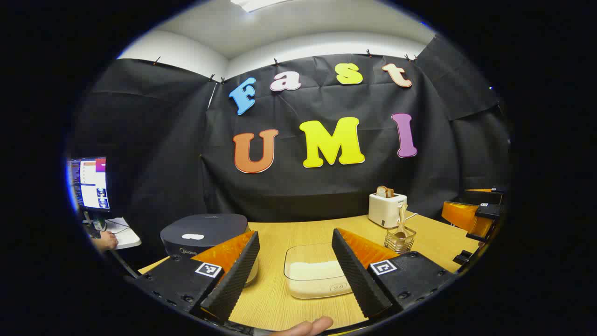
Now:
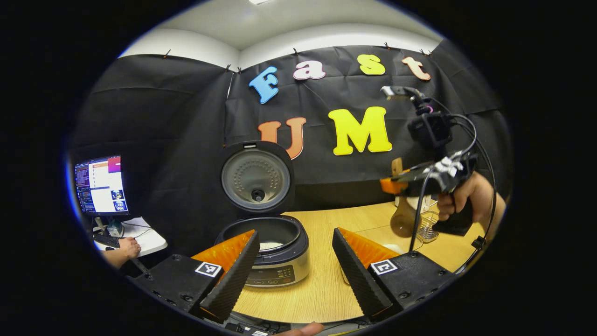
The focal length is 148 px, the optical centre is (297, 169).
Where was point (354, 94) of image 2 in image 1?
[327, 105]
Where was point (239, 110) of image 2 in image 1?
[217, 121]
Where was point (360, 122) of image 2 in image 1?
[331, 133]
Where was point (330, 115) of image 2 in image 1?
[301, 126]
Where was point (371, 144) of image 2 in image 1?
[342, 156]
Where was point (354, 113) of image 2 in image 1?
[325, 124]
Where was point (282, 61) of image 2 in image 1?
[262, 72]
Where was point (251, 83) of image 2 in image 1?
[231, 94]
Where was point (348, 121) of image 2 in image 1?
[319, 132]
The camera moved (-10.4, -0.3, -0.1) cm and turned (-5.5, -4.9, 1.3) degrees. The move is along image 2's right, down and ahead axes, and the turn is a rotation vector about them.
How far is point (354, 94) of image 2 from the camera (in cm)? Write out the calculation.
In image 1: (327, 105)
Lens distortion: too large to triangulate
Depth ≈ 71.6 cm
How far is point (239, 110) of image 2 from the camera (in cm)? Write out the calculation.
In image 1: (217, 121)
Lens distortion: too large to triangulate
Depth ≈ 93.7 cm
